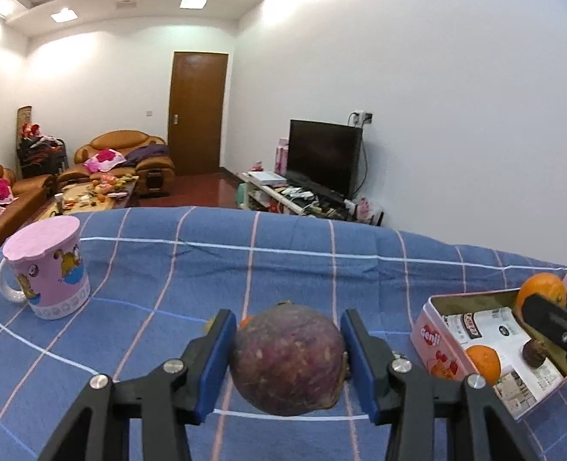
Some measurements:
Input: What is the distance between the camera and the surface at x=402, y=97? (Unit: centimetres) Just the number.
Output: 125.1
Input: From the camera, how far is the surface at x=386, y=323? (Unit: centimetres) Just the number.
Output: 24.5
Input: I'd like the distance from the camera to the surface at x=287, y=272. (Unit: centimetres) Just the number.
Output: 27.4
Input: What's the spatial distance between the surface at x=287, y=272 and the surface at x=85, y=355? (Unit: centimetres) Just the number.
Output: 21.8
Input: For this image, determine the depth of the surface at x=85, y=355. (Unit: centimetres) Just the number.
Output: 15.8
